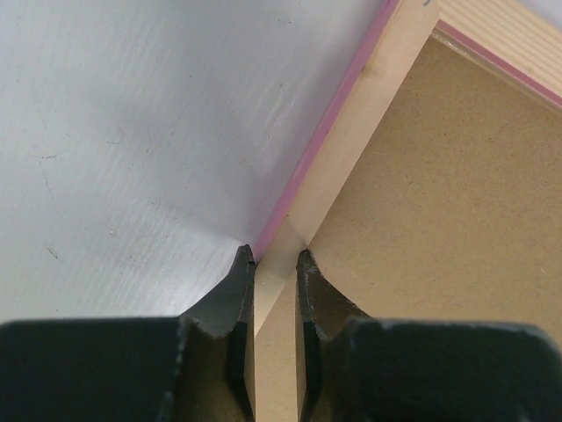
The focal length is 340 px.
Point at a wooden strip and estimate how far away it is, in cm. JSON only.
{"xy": [413, 21], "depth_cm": 12.7}
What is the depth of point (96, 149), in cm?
13.9
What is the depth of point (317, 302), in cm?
8.5
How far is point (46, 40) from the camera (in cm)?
12.2
